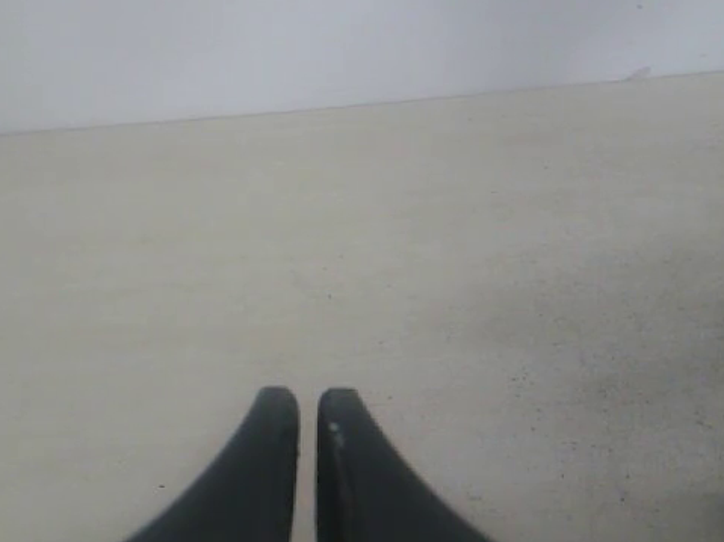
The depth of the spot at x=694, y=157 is 52.3 centimeters.
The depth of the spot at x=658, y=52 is 63.4 centimeters.
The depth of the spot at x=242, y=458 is 9.1 centimeters.
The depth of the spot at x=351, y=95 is 62.5 centimeters.
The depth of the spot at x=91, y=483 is 31.6 centimeters.
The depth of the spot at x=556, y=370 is 36.0 centimeters.
